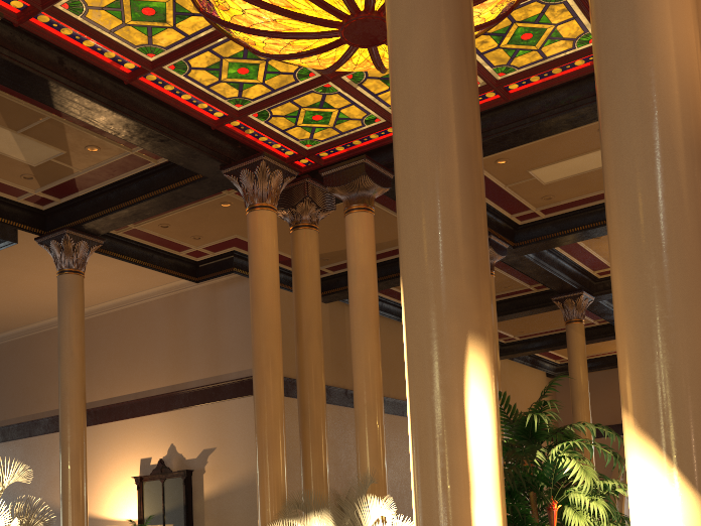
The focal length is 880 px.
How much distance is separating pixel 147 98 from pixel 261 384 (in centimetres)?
322

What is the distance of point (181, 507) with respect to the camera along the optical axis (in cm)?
1487

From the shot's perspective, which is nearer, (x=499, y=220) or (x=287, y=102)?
(x=287, y=102)

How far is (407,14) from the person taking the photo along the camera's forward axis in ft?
12.0

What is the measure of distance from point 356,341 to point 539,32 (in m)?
3.73

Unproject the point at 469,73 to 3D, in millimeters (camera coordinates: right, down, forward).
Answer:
(453, -714, 3609)

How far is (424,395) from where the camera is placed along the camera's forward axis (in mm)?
3206

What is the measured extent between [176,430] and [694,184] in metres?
13.6

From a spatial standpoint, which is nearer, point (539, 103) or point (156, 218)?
point (539, 103)

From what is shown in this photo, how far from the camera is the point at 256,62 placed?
9258mm

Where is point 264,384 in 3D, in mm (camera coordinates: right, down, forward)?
(-960, 1357, 9877)

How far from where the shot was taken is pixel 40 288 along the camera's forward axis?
1610 cm

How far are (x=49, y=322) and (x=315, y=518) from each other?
34.4 ft

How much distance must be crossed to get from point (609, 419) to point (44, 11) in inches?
801

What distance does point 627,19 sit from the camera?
312 centimetres

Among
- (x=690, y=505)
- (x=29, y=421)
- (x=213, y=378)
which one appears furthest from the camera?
(x=29, y=421)

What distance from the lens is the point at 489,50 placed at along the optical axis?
9.28 metres

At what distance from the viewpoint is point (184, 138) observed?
33.4 feet

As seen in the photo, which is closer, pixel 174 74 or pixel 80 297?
pixel 174 74

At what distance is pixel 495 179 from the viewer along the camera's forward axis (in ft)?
40.4

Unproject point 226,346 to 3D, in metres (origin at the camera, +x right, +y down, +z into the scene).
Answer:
(-2.13, 1.43, 15.22)

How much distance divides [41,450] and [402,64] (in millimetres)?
15846

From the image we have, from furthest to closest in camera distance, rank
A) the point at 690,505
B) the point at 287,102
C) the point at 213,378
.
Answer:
the point at 213,378 > the point at 287,102 > the point at 690,505
